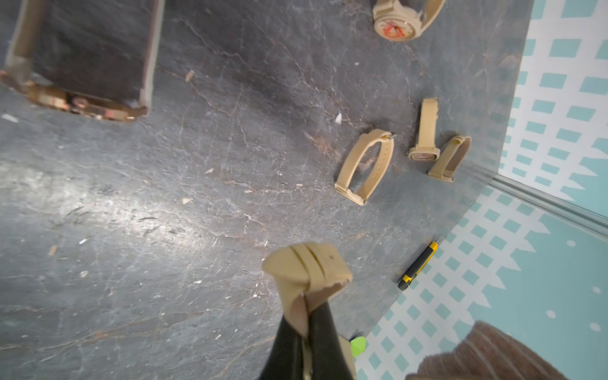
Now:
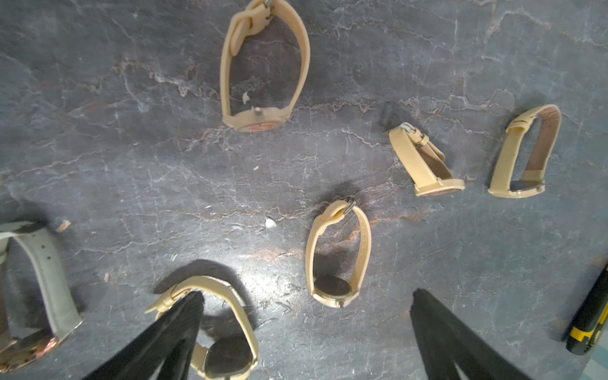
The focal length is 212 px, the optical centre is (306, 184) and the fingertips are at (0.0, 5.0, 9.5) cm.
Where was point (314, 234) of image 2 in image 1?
[364, 144]
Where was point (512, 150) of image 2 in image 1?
[450, 152]
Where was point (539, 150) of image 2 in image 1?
[455, 160]
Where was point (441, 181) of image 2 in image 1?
[435, 147]
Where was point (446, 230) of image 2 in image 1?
[401, 187]
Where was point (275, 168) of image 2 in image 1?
[365, 74]
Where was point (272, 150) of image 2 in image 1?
[372, 57]
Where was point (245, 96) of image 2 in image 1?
out of view
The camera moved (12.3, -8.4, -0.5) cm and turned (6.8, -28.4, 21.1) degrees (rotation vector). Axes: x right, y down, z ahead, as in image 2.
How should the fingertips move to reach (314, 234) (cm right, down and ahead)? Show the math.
Same point in image 1: (364, 144)
Lens distortion: small
With the camera's turn undone = (364, 144) rotated by (-6.8, 28.4, -21.1) degrees = (480, 116)
Disparity in x = 480 - 314 = 166 px
Pixels from centre = 480 - 306 = 174 px
Depth = (focal length * move right - pixels from centre * move ahead) / disparity = (212 * 12.3 - 174 * (-0.5)) / 166 = (2607.6 - (-87)) / 166 = 2694.6 / 166 = 16.2 cm
Right of the camera ≈ 0.6 cm
Down from the camera ≈ 3.6 cm
Offset = (right, down, depth) - fingertips = (0.6, 3.6, 16.2) - (0.0, 5.0, 9.5) = (0.6, -1.4, 6.7) cm
Between the fingers? no
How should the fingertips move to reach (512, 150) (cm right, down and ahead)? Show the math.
Same point in image 1: (450, 152)
Lens distortion: small
With the camera's turn undone = (450, 152) rotated by (-6.8, 28.4, -21.1) degrees = (654, 54)
Disparity in x = 654 - 512 = 142 px
Pixels from centre = 654 - 306 = 348 px
Depth = (focal length * move right - pixels from centre * move ahead) / disparity = (212 * 12.3 - 348 * (-0.5)) / 142 = (2607.6 - (-174)) / 142 = 2781.6 / 142 = 19.6 cm
Right of the camera ≈ 19.0 cm
Down from the camera ≈ -2.9 cm
Offset = (right, down, depth) - fingertips = (19.0, -2.9, 19.6) - (0.0, 5.0, 9.5) = (19.0, -7.9, 10.1) cm
Between the fingers? no
